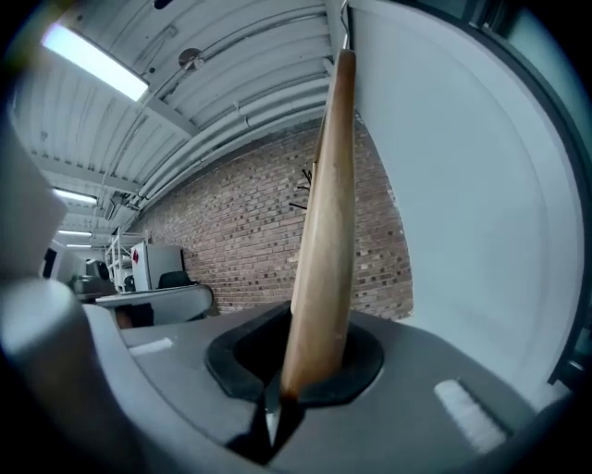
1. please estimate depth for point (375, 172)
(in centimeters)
108.8 centimeters.
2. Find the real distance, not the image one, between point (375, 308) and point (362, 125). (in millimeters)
1750 millimeters.
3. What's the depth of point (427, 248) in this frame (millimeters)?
720 millimeters.
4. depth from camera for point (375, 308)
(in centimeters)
103.5 centimeters.
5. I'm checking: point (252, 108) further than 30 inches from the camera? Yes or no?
Yes.
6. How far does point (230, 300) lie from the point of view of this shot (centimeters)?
139.2 centimeters.
